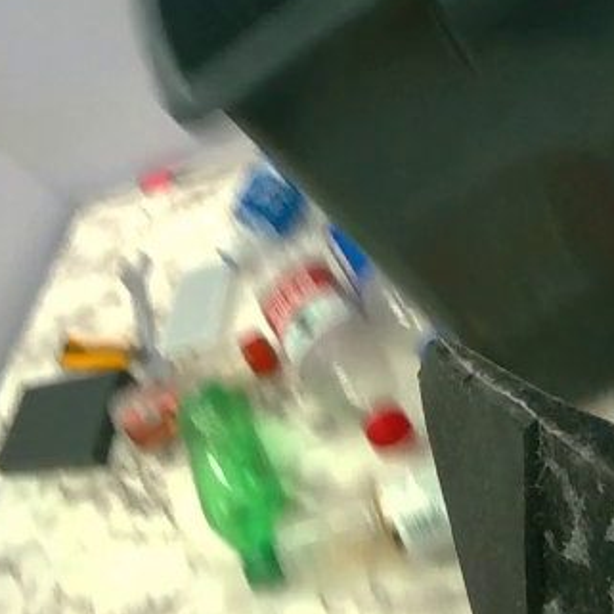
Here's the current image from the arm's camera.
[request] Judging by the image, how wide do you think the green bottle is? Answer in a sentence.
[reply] My estimate is 5.9 centimeters.
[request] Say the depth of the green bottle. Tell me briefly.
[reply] Estimated at 53.6 centimeters.
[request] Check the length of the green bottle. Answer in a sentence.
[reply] I make the green bottle about 15.6 centimeters.
